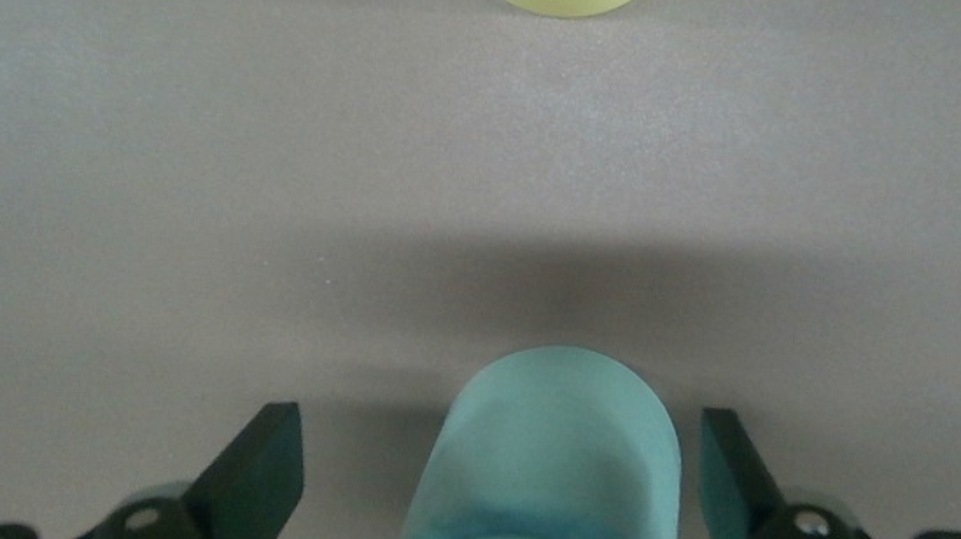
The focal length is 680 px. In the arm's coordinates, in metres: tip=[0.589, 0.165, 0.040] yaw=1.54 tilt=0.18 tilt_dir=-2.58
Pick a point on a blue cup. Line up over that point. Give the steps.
Blue cup: pixel (550, 483)
Going straight down, the gripper lands at: (507, 425)
Gap right in the picture ≈ 0.013 m
Gap up in the picture ≈ -0.003 m
Picture right, in the arm's axes = (cos(yaw), sin(yaw)) = (cos(1.54), sin(1.54)) = (0.031, 1.000)
Picture up, in the arm's axes = (-sin(yaw), cos(yaw)) = (-1.000, 0.031)
Move = gap right × picture right + gap up × picture up = 0.013 × (0.031, 1.000) + (-0.003) × (-1.000, 0.031) = (0.003, 0.013) m
New position = tip + move = (0.589, 0.165) + (0.003, 0.013) = (0.592, 0.178) m
Distance to move = √(0.003² + 0.013²) = 0.013 m
Lined up before the move (within 0.02 m)? 0.013 < 0.02, so yes
